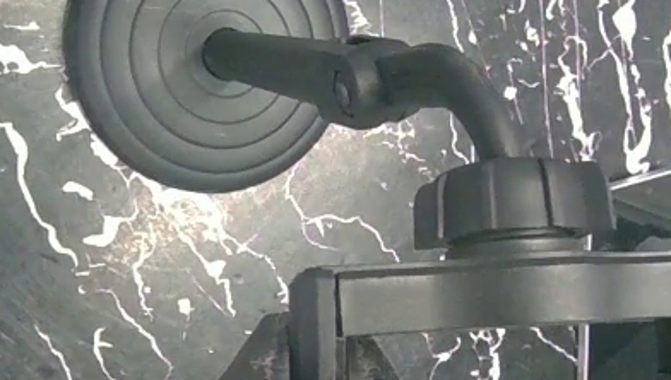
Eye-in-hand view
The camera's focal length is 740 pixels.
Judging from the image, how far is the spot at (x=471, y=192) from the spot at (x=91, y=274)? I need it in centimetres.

21.8 centimetres

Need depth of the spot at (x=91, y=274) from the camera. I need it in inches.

11.9 inches

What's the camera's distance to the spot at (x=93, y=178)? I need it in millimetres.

294 millimetres

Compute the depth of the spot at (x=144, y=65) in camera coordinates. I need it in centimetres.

28.6 centimetres

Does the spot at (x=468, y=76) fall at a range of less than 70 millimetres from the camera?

No

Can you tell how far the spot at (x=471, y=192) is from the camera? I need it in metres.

0.125 metres

